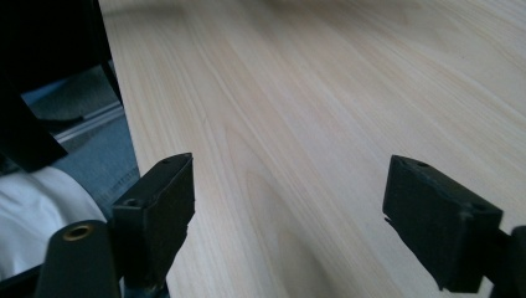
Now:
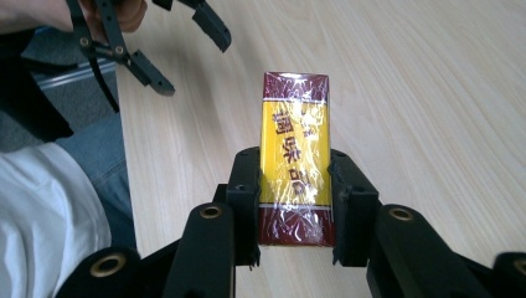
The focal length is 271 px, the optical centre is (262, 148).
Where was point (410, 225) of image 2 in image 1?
on the gripper
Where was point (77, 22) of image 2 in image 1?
moved
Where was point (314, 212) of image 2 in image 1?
out of view
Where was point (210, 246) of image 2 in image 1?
on the gripper
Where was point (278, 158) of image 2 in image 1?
out of view
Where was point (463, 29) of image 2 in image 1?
out of view
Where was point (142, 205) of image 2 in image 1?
hidden
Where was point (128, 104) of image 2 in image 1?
[129, 81]
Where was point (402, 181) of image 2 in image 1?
out of view
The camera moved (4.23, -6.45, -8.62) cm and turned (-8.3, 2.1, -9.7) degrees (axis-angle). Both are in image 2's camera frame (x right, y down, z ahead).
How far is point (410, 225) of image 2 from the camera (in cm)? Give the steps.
In image 1: it moves with the camera, so can't triangulate
Depth ≈ 6.4 cm
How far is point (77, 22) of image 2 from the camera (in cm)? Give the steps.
In image 1: it moved, so can't triangulate
Depth ≈ 19.1 cm
